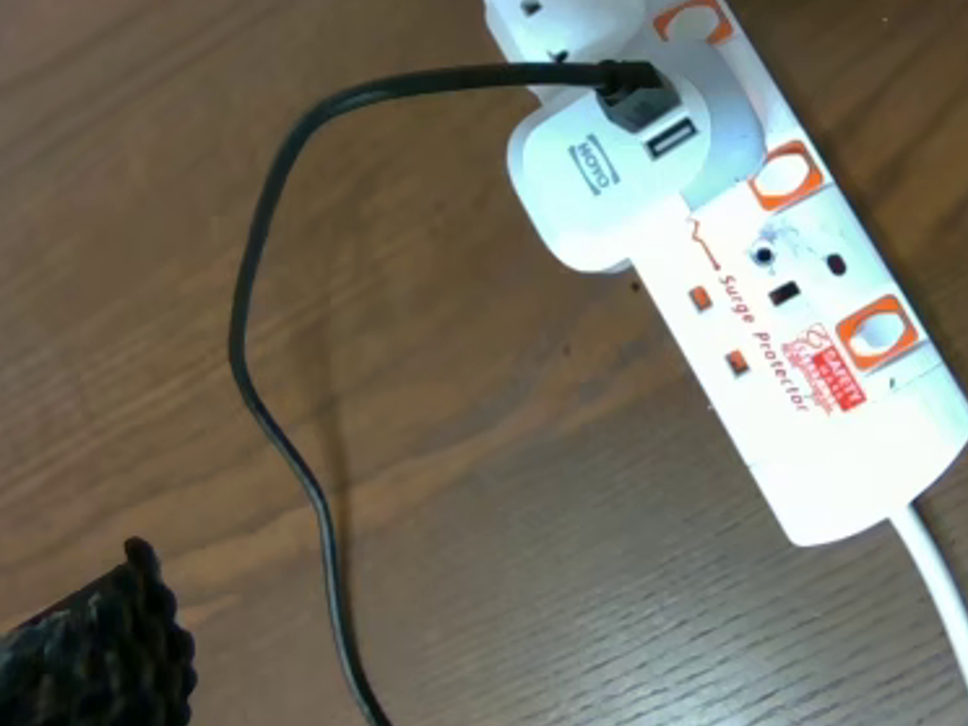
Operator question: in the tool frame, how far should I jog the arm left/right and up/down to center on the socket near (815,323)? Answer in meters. right: 0.070, down: 0.036
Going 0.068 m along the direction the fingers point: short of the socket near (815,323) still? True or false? true
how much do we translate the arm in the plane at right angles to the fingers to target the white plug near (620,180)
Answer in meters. right: 0.012, up: 0.007
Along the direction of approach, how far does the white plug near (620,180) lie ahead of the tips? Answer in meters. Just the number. 0.149
